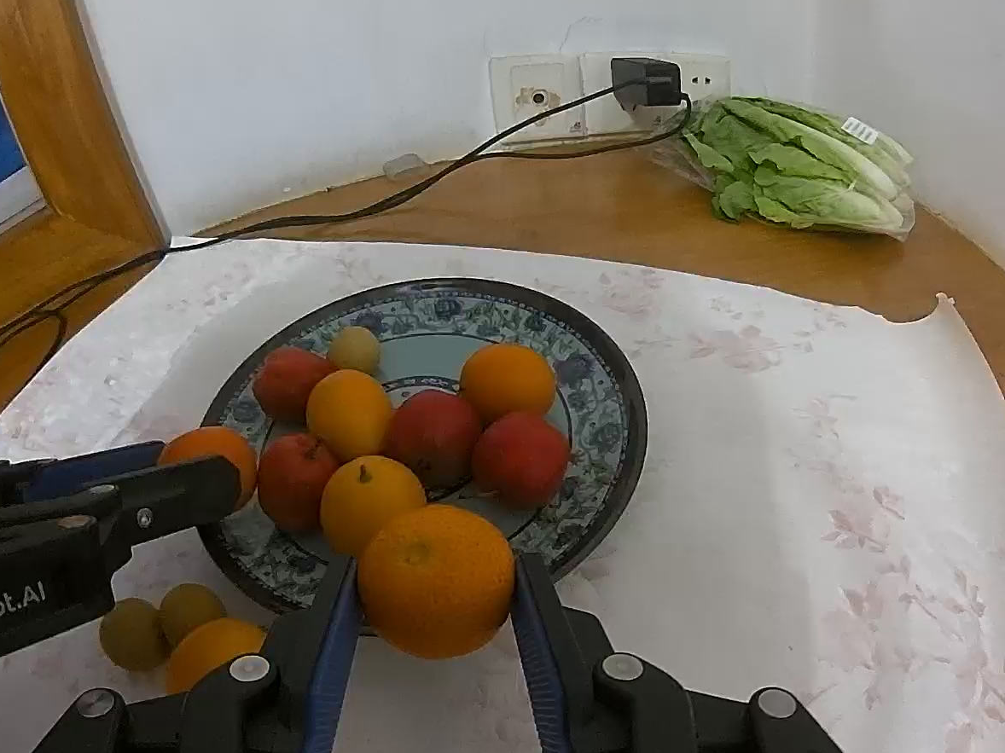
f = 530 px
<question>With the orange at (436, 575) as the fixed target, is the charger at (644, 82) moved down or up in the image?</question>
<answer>down</answer>
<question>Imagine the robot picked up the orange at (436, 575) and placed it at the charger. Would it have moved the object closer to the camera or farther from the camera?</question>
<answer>farther</answer>
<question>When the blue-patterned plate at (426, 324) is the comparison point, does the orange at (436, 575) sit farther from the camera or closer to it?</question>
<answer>closer</answer>
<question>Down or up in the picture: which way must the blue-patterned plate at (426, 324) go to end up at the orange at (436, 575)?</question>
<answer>down</answer>
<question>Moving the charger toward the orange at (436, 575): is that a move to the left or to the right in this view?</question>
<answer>left</answer>
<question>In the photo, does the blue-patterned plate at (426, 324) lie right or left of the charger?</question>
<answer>left</answer>
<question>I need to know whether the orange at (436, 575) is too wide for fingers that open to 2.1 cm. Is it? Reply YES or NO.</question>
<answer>YES</answer>
